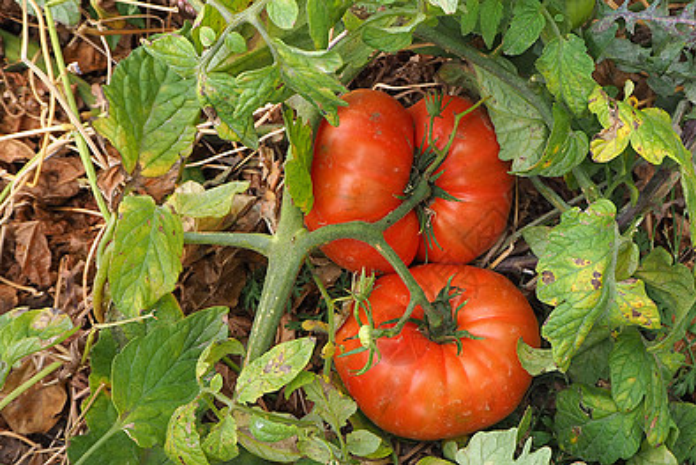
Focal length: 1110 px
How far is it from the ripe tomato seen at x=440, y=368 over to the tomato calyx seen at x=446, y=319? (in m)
around 0.026 meters

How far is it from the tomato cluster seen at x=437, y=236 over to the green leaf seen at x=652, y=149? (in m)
around 0.134 meters

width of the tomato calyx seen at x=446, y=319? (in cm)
around 3.2 centimeters

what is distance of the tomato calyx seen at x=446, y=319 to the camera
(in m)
around 0.539 meters

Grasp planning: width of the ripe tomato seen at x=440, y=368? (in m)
around 0.095 meters

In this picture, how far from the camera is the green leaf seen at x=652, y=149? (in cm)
around 46.3 centimeters

